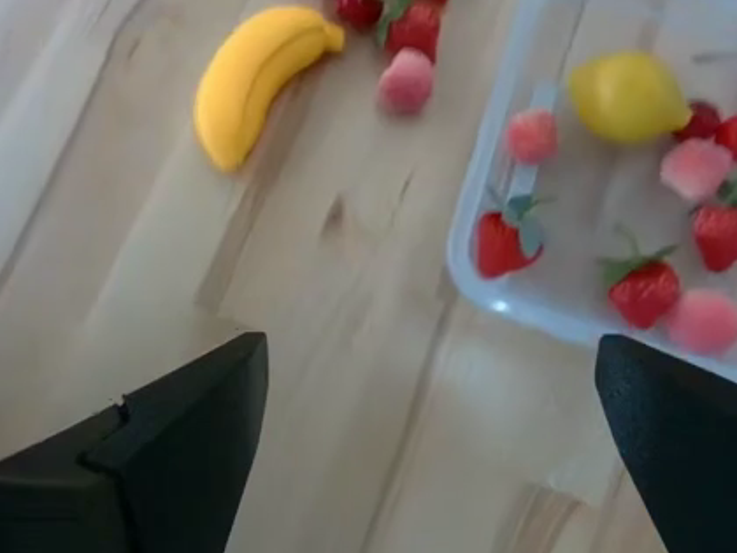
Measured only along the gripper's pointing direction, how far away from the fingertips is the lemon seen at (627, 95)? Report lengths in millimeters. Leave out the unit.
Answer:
185
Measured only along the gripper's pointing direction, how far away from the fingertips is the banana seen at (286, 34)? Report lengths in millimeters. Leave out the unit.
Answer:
204
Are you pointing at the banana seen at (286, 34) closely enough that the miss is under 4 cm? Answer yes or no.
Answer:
no
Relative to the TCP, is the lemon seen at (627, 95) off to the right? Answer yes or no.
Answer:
yes
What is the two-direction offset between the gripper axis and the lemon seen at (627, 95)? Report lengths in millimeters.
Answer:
right by 106, up by 36
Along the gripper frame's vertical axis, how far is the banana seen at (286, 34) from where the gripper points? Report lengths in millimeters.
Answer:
up by 64
